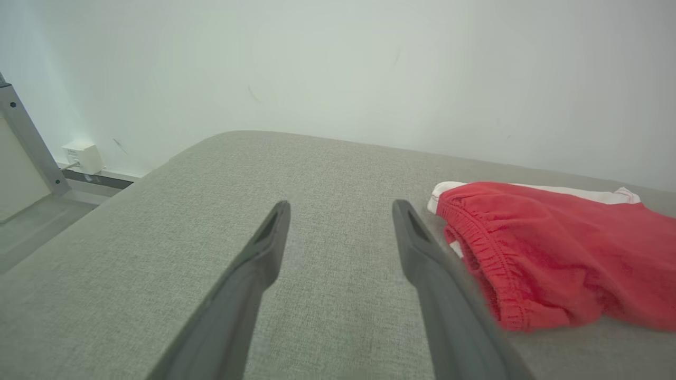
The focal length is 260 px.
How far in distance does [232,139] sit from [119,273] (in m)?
0.29

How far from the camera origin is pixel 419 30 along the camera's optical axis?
1.560ft

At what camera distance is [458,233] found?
0.21m

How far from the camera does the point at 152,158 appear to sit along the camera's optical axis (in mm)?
762

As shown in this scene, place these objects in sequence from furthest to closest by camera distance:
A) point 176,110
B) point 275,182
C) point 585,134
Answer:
point 176,110, point 585,134, point 275,182

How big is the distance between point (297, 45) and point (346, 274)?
507 millimetres

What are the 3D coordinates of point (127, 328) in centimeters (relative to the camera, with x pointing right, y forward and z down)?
(-15.0, 17.1, 9.2)

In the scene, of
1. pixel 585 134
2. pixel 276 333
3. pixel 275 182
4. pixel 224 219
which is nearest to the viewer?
pixel 276 333

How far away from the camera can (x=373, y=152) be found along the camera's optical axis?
404 millimetres

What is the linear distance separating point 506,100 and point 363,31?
12.61 inches

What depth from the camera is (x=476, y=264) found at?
7.92 inches

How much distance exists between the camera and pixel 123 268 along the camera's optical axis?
209 millimetres

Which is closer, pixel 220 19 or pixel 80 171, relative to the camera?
pixel 220 19

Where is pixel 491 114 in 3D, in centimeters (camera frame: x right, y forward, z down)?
(32.4, 53.0, -18.0)

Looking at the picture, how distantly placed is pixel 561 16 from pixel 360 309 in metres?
0.60

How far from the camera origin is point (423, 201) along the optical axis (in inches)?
11.25

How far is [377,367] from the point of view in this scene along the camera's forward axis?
0.16 metres

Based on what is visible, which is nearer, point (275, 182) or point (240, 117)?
point (275, 182)

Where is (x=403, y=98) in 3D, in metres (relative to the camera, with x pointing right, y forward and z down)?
(0.140, 0.545, -0.218)

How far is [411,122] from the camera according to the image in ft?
1.87

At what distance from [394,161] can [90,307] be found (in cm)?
36.0

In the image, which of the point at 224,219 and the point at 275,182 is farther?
the point at 275,182

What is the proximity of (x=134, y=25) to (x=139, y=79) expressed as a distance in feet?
0.41
